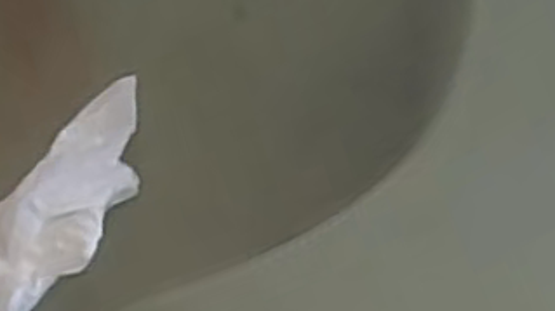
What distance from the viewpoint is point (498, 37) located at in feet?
3.66

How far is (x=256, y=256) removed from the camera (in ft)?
4.22

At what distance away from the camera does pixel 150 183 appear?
1319 mm

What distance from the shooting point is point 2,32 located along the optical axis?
1345 mm

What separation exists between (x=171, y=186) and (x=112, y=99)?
0.52 meters

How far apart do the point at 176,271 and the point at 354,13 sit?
40.1 cm

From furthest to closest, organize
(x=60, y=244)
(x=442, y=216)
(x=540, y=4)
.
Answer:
(x=442, y=216), (x=540, y=4), (x=60, y=244)

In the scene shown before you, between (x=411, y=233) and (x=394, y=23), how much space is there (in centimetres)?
25.4

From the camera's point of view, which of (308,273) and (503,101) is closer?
(503,101)

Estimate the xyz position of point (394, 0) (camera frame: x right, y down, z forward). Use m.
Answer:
(0.137, -0.183, 1.193)

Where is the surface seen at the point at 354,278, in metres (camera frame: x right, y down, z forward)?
(0.095, 0.154, 1.255)

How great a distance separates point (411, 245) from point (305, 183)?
0.15 meters

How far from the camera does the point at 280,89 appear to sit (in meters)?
1.27

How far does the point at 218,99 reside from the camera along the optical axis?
1.29 metres

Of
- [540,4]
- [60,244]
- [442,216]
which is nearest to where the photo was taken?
[60,244]

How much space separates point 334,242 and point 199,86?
0.868 feet

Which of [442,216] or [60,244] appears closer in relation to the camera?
[60,244]

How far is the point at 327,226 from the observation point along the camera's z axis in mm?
1262

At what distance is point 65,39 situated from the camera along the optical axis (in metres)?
1.37

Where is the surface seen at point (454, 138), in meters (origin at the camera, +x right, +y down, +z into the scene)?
(0.206, -0.020, 1.177)

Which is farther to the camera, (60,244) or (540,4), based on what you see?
(540,4)

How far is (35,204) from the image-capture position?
2.373ft

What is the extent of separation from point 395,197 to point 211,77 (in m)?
0.28
